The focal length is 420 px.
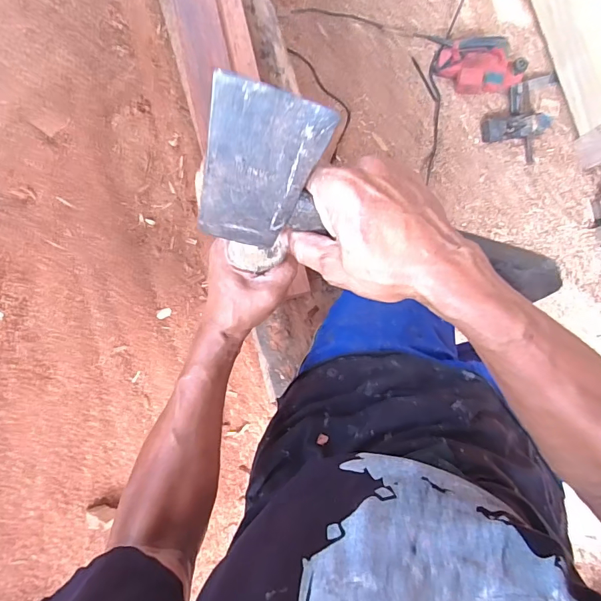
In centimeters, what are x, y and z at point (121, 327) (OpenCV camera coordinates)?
(-32.2, 4.9, 76.4)

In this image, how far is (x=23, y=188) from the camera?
75.4 cm

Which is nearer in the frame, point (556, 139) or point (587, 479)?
point (587, 479)

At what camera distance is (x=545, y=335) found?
282 millimetres

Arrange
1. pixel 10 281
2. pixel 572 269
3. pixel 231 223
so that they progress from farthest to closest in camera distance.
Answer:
1. pixel 572 269
2. pixel 10 281
3. pixel 231 223

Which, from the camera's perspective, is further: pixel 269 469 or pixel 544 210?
pixel 544 210

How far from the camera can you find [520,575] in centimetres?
27.2

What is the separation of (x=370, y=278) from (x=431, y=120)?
125.4 cm

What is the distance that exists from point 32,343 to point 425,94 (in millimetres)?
1288

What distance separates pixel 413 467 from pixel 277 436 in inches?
6.86

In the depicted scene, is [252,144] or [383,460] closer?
[252,144]

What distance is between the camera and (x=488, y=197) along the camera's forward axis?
1.339 metres

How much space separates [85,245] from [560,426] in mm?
753

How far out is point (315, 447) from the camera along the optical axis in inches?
17.37

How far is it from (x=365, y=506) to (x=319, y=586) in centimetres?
7.9

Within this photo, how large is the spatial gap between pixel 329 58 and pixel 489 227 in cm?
74.5

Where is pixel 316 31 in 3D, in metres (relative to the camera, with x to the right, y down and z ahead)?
(0.051, -0.869, 1.371)

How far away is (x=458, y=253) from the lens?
0.915ft

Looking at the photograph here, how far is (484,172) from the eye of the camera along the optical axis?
134.5cm

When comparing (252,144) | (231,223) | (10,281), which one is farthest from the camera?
(10,281)

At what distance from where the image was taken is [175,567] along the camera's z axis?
344 millimetres

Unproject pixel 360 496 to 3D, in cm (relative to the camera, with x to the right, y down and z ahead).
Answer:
(4.7, 15.5, 33.7)

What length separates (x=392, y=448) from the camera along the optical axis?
414 mm
